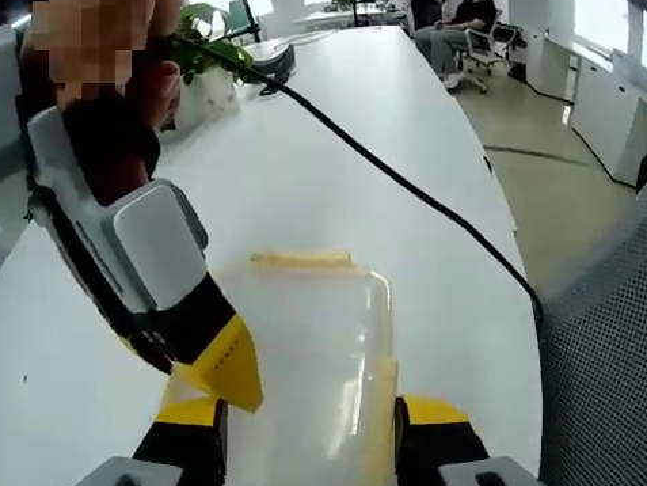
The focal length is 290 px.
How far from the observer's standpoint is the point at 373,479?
13.7 centimetres

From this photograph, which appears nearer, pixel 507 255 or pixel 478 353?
pixel 478 353

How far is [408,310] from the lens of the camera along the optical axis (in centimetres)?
21.5

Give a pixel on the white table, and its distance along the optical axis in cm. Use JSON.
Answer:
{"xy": [347, 113], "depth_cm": 45.5}

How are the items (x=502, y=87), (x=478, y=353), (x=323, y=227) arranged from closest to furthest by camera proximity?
1. (x=478, y=353)
2. (x=323, y=227)
3. (x=502, y=87)

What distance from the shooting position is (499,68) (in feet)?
9.050

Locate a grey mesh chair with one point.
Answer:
(638,330)

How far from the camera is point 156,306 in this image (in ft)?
0.230

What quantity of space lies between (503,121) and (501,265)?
2368 mm

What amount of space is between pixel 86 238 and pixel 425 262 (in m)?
0.239

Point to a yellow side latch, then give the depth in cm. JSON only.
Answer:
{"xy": [385, 399], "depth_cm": 17.5}

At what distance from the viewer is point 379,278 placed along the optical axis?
238 millimetres

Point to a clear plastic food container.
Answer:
(304,330)

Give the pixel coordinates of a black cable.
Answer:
(402, 182)

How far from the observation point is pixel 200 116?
0.546m

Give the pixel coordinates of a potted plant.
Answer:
(202,38)

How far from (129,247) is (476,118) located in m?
2.492

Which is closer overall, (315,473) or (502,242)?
(315,473)

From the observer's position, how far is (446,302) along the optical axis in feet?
0.698

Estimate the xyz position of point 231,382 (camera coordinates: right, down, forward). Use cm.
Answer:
(-3.5, 5.1, 9.4)

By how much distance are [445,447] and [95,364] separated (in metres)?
0.334

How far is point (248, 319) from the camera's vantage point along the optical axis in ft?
0.764

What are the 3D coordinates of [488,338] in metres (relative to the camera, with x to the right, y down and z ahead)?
(0.127, 0.071, 0.185)
